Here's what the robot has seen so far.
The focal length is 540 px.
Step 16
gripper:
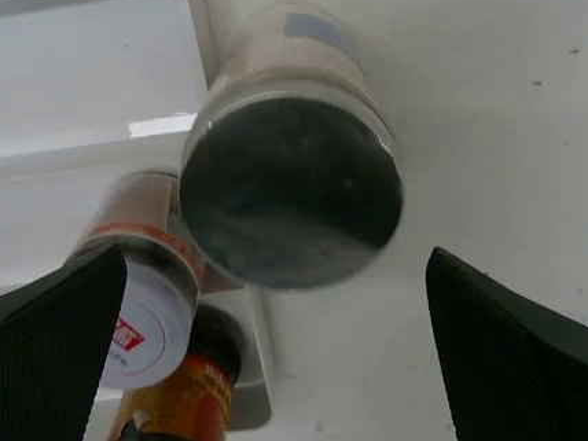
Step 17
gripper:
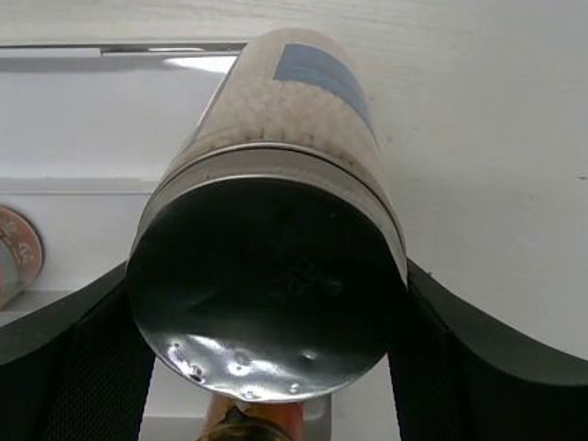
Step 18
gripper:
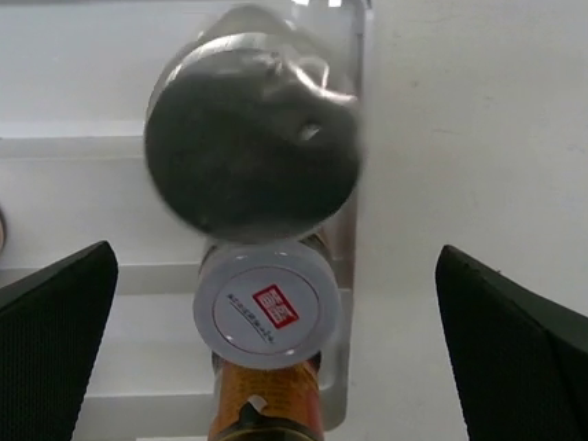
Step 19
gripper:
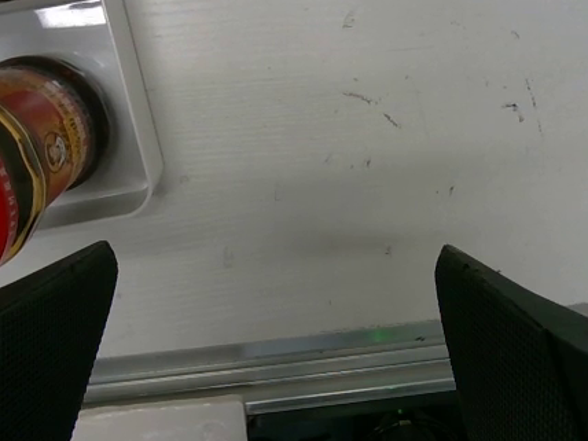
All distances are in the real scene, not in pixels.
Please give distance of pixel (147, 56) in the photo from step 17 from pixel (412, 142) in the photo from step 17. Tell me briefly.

approx 6.8 inches

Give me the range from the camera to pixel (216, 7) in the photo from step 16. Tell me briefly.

Roughly 9.8 inches from the viewpoint.

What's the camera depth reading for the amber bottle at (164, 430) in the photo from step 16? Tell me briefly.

That's 9.8 inches.

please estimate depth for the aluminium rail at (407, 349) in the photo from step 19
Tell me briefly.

Roughly 13.6 inches from the viewpoint.

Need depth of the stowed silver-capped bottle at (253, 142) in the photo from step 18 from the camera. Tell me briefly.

About 5.4 inches.

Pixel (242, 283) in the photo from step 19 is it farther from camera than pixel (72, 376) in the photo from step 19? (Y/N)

Y

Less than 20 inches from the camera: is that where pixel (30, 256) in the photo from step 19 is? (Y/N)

Y

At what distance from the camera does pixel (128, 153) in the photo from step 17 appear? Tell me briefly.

13.5 inches or so.

